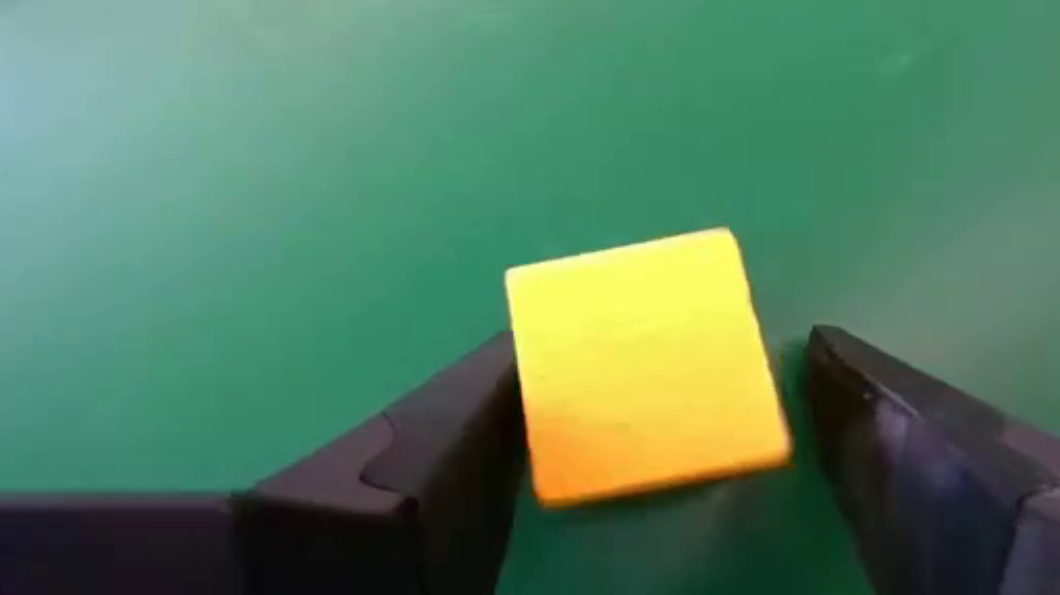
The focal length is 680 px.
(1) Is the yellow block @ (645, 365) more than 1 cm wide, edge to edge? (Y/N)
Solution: Y
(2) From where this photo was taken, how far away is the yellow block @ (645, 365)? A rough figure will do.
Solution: 8 cm
